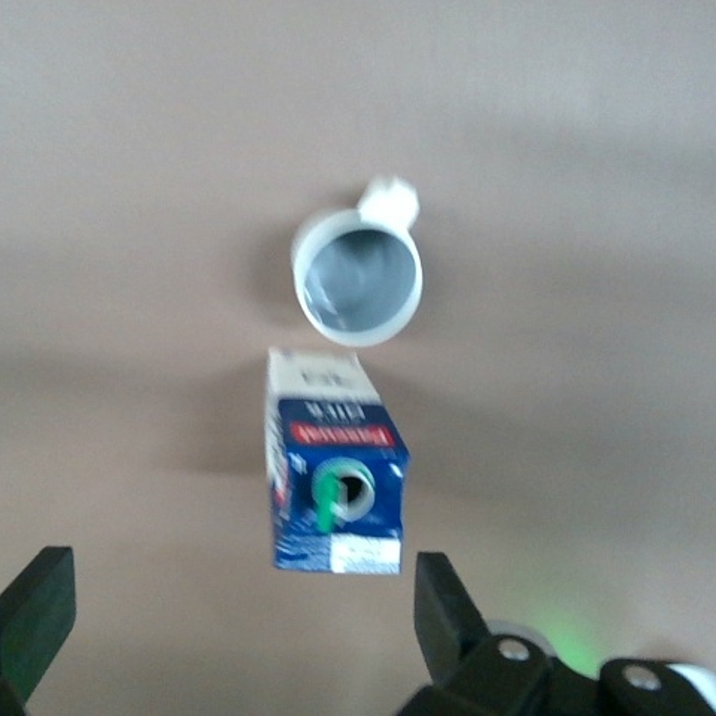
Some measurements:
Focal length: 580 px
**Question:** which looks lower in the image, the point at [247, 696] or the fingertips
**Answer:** the point at [247, 696]

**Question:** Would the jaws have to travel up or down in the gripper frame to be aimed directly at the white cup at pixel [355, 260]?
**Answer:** up

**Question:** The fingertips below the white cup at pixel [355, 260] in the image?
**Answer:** yes

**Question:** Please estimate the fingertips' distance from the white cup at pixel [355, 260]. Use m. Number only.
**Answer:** 0.349

